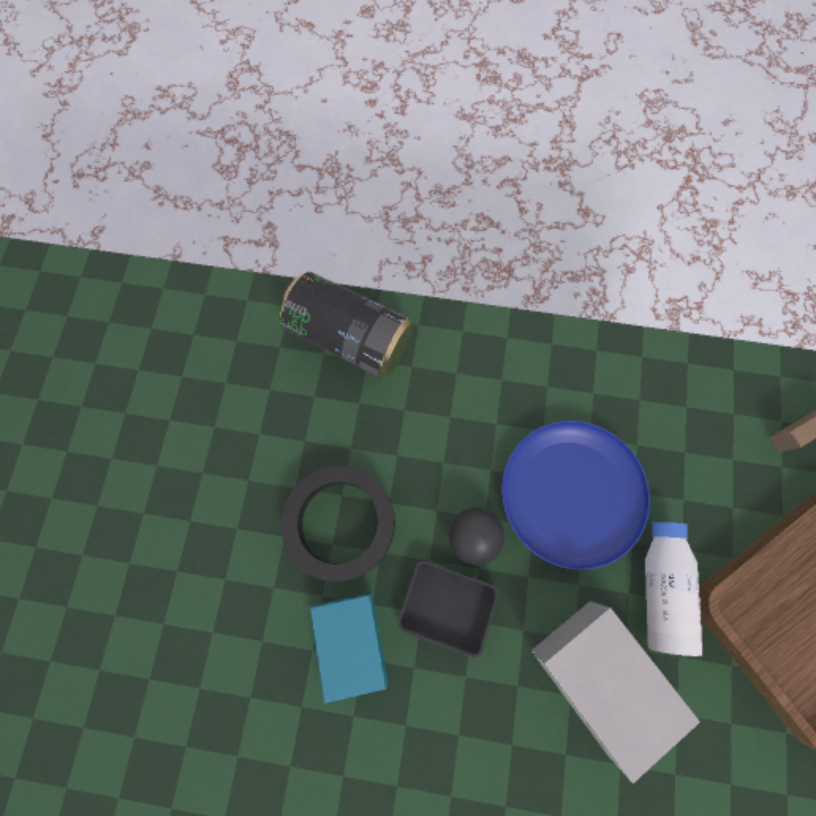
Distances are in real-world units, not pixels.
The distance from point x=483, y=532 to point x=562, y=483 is 4.3 in.
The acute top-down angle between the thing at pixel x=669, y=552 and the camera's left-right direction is 85°.
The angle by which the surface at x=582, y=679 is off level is 0°.
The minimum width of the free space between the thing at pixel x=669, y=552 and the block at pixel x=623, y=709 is 0.5 in.
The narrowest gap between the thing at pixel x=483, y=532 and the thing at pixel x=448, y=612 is 0.4 in.
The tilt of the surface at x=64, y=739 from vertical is 90°.
